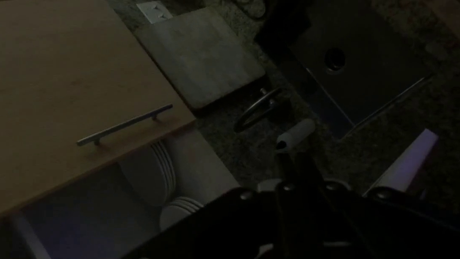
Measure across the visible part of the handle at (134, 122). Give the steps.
Real span ≈ 19.8 cm
Edge pixels: (80, 146), (173, 106)
Span in the image = sqrt((173 - 80)^2 + (146 - 106)^2) = 101 px
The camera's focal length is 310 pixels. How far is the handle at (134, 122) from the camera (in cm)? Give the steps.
Distance from the camera = focal length * real span / span in the image = 310 * 19.8 / 101 = 60.8 cm
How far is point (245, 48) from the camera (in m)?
1.31
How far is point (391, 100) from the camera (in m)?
1.11
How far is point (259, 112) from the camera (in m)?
1.18
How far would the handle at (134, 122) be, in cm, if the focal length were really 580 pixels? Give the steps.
Distance from the camera = focal length * real span / span in the image = 580 * 19.8 / 101 = 113.7 cm
